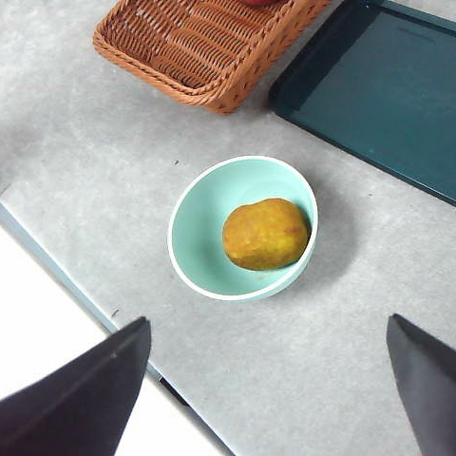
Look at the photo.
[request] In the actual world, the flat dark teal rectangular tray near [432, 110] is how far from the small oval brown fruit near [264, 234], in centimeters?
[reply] The distance separating the flat dark teal rectangular tray near [432, 110] and the small oval brown fruit near [264, 234] is roughly 19.1 cm.
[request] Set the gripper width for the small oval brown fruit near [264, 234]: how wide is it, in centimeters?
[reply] The breadth of the small oval brown fruit near [264, 234] is about 6.9 cm.
